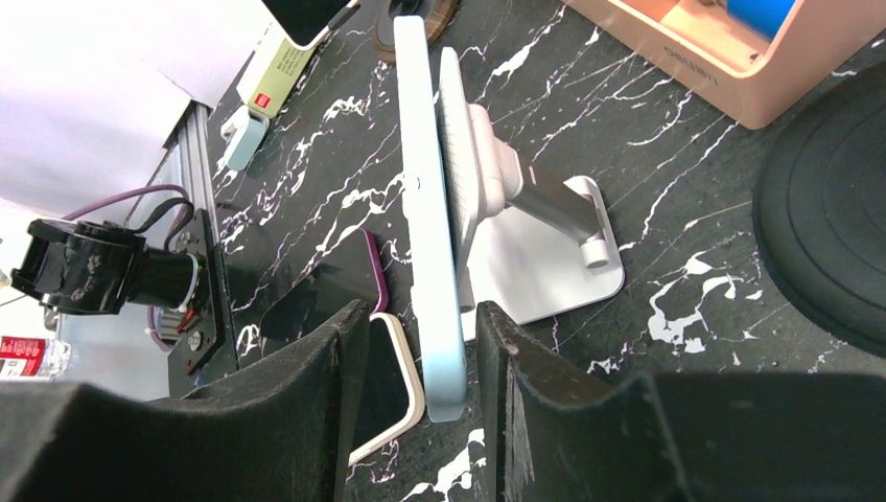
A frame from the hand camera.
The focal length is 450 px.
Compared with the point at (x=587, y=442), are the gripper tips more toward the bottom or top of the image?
The gripper tips are closer to the top edge than the point at (x=587, y=442).
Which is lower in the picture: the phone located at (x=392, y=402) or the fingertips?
In the picture, the phone located at (x=392, y=402) appears lower than the fingertips.
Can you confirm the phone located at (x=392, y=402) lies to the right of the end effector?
No.
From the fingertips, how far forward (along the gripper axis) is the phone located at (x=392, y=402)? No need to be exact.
1 inch.
